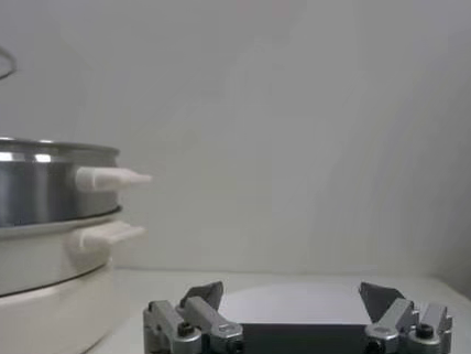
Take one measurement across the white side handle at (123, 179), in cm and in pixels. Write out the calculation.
Real size ≈ 8.1 cm
Edges: (75, 179), (151, 179)
Apparent size = 151 - 75 = 76 px
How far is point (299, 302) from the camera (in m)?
0.51
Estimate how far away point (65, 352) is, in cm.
34.4
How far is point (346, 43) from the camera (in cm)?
67.0
